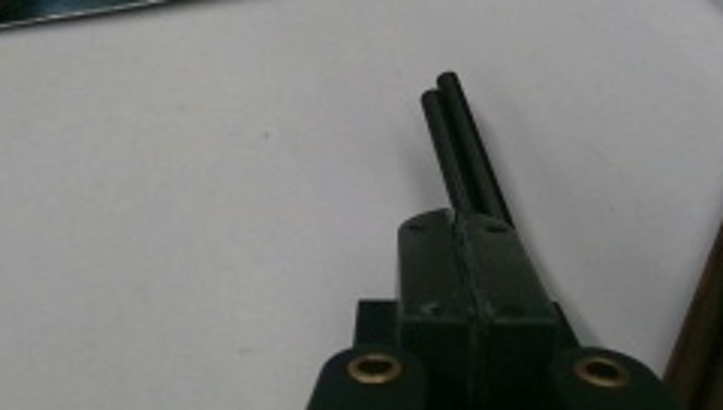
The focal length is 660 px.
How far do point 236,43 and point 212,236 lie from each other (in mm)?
53

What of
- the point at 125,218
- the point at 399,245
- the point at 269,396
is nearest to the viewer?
the point at 399,245

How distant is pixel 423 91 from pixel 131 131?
0.066m

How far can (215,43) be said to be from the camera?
16.0cm

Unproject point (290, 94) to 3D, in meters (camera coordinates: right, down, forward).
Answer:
(-0.016, -0.025, 0.148)

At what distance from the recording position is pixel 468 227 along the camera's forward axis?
90 millimetres

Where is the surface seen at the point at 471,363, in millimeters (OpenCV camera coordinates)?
(12, 17, 71)

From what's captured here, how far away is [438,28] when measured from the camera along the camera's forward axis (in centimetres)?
15.3

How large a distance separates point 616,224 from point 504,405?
0.205 ft

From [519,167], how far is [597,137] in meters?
0.018

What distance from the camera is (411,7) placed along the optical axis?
0.158 meters

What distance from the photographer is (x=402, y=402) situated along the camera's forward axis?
62 mm

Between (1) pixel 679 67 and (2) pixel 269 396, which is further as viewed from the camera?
(1) pixel 679 67

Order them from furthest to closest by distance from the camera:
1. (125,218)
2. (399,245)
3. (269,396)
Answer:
(125,218) > (269,396) > (399,245)

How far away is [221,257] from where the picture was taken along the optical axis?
0.129 metres

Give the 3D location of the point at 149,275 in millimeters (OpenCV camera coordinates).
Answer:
(-41, 14, 129)

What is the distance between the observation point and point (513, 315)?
0.231 feet

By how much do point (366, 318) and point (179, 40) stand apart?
0.105 meters

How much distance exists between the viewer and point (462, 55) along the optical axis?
14.8cm

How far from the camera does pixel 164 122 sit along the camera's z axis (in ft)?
0.489

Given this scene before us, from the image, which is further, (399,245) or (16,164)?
(16,164)

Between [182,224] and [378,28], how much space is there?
0.212 ft
